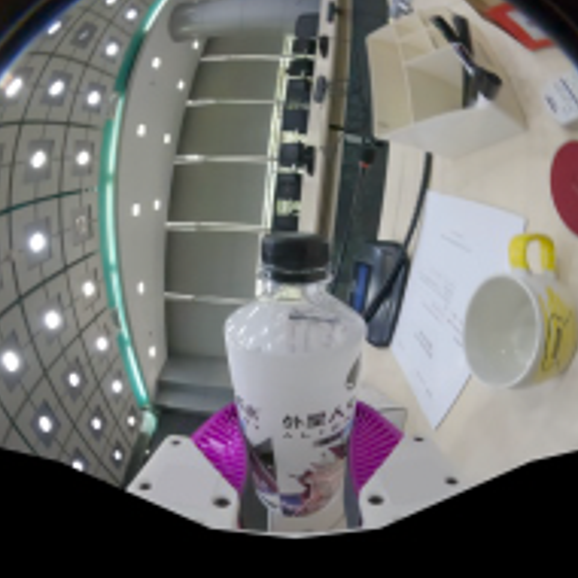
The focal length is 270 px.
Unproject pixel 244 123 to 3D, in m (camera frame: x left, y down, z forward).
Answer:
(0.877, -3.226, 4.385)

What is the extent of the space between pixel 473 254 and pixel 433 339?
13.8cm

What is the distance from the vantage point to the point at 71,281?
2.069m

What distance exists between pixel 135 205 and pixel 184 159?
1736mm

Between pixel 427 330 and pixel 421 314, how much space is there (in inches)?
1.16

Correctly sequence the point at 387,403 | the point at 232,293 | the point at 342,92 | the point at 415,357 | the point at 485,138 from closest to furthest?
1. the point at 485,138
2. the point at 415,357
3. the point at 387,403
4. the point at 342,92
5. the point at 232,293

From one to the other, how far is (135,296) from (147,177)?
1895mm

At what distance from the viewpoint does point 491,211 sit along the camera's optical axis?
8.86 inches

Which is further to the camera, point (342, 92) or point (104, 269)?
point (104, 269)

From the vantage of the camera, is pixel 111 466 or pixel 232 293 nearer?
pixel 111 466

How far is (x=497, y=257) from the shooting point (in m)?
0.219

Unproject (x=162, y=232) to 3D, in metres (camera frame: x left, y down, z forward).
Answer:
(2.383, -1.071, 4.541)

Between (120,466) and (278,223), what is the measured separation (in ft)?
15.561

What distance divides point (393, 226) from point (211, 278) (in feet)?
15.817

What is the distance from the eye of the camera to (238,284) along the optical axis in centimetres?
504.8

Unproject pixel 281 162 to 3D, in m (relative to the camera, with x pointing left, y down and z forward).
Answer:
(0.149, -2.271, 4.405)

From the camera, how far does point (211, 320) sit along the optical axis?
5153 mm

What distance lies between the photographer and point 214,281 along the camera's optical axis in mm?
5014

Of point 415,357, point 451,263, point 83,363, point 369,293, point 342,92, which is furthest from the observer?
point 83,363

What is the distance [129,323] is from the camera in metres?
3.370

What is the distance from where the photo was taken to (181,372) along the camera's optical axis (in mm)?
4587

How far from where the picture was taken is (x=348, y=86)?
121.5cm

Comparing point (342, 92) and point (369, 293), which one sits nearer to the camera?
point (369, 293)
